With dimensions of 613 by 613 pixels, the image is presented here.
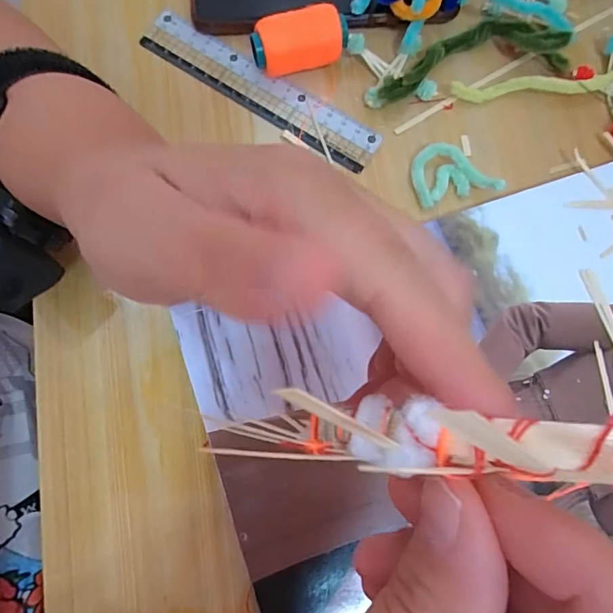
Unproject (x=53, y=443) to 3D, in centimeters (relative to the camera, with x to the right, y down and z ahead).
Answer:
(-13.1, 7.1, 22.9)

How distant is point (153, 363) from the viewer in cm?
24.1

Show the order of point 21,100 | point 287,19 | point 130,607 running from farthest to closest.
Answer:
point 287,19 → point 130,607 → point 21,100

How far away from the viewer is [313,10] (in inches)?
9.93

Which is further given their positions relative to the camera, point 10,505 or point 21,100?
point 10,505

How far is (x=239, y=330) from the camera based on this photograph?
9.22 inches

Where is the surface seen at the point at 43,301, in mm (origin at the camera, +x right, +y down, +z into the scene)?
(-143, -3, 240)

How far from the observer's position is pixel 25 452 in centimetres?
26.9

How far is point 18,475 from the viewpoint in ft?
0.86

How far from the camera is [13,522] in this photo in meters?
0.25

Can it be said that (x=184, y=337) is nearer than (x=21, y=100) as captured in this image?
No

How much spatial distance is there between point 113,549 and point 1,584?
0.08m

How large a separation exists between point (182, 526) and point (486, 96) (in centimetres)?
29.7

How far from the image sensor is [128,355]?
0.790ft

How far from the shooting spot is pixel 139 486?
224 millimetres

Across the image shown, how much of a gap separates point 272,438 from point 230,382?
3.6cm

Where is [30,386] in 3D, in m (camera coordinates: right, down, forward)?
(-0.181, 0.053, 0.290)

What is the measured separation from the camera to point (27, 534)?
253 mm

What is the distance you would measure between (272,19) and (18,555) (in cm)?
33.3

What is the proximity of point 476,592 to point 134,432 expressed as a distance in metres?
0.19

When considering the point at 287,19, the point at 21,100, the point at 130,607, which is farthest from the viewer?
the point at 287,19

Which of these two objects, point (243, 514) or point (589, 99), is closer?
point (243, 514)

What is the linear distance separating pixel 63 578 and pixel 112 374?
3.92 inches
